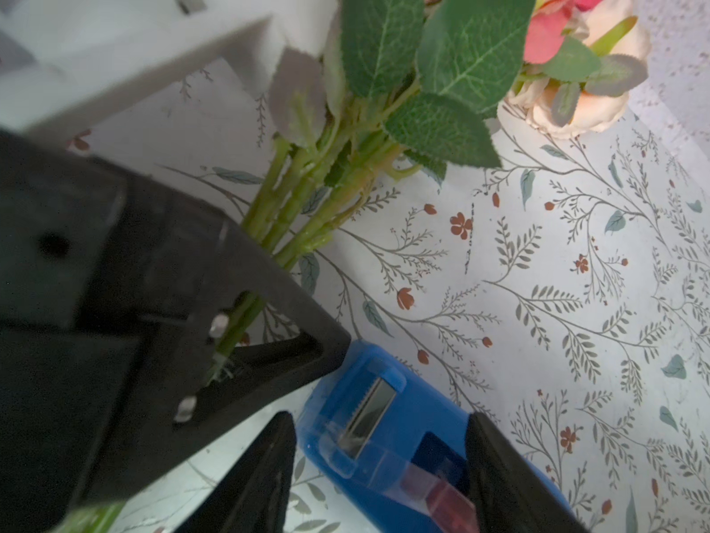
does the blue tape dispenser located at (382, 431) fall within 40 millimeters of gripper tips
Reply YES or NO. YES
